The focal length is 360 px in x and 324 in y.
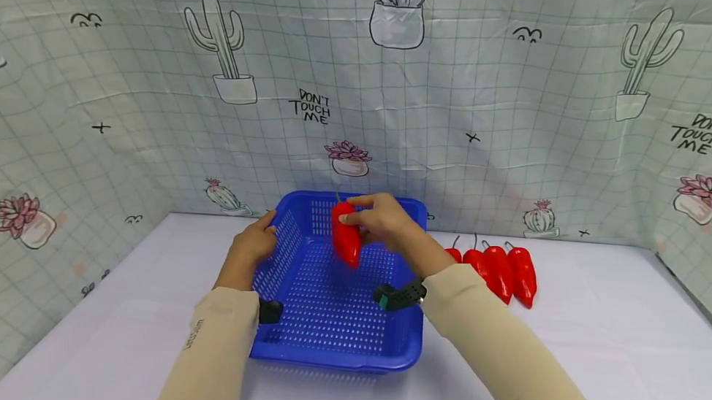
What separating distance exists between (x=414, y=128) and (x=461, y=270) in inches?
10.70

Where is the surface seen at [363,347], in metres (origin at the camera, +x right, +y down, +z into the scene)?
(0.012, 0.235, 0.515)

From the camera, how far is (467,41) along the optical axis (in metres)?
0.462

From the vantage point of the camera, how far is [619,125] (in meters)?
0.520

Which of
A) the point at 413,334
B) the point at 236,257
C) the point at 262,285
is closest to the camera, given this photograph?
the point at 413,334

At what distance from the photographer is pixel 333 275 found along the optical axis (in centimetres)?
63.3

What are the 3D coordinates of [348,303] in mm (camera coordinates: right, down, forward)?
(-12, 189, 588)

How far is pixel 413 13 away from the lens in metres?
0.440

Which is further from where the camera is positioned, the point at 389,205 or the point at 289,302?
the point at 289,302

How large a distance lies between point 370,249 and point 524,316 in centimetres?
28.4

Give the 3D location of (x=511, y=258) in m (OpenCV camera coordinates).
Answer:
(0.275, 0.115, 0.618)

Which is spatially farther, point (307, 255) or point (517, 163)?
point (307, 255)

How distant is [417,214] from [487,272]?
162 millimetres

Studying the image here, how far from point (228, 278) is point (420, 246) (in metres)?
0.230

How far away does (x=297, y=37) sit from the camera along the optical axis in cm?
47.2

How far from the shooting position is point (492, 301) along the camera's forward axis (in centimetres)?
34.7

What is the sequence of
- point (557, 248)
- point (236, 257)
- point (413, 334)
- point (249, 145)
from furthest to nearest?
point (557, 248), point (249, 145), point (236, 257), point (413, 334)

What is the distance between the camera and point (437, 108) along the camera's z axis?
0.530 meters

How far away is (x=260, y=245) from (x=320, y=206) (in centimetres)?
21.8

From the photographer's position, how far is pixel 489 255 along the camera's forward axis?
2.056ft

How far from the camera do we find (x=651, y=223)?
617 millimetres

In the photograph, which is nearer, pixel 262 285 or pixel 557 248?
pixel 262 285

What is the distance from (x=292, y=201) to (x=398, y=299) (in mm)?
322
